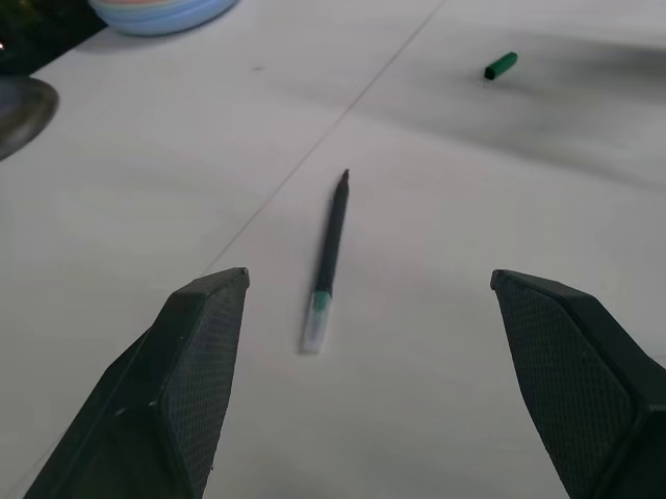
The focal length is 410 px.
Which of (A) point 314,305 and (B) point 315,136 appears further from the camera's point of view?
(B) point 315,136

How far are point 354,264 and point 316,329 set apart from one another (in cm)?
4.6

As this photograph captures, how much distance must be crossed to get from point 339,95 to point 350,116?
0.115ft

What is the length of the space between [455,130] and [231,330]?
0.263 metres

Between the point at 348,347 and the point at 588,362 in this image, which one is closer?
the point at 588,362

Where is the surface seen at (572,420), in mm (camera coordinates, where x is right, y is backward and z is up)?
(41, -69, -29)

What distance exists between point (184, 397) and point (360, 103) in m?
0.320

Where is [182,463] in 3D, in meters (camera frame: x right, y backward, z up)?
(-0.023, -0.062, -0.032)

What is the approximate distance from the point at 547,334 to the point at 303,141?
27.4 centimetres

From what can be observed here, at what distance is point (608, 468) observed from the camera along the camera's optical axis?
0.061 metres

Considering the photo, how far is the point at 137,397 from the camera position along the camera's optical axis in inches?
2.24

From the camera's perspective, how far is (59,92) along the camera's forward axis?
453 millimetres

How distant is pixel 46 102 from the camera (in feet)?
1.408

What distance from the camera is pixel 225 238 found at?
275 mm

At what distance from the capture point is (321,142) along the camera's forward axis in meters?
0.320

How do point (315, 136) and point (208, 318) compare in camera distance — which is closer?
point (208, 318)

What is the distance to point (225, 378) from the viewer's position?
3.33 inches

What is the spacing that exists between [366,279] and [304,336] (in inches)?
1.90

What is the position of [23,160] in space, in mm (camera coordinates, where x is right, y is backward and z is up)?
(-291, -382, 86)

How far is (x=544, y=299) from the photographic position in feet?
0.260

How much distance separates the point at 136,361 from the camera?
62mm

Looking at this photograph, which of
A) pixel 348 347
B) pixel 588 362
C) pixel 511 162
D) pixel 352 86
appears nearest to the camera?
pixel 588 362

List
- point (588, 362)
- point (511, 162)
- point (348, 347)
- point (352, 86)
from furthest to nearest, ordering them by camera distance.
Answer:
point (352, 86) → point (511, 162) → point (348, 347) → point (588, 362)
